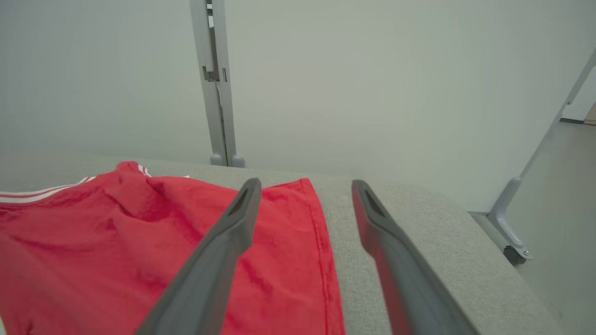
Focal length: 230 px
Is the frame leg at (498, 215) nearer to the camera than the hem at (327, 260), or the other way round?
The hem is closest.
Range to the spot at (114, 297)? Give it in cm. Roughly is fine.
Approximately 20 cm.
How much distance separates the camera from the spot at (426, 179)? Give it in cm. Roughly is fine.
About 76 cm.
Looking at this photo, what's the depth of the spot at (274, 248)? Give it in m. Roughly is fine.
The depth is 0.27 m.
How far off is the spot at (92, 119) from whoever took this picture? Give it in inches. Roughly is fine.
Roughly 28 in.
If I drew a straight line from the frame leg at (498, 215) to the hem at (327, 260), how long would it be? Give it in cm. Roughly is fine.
roughly 87 cm
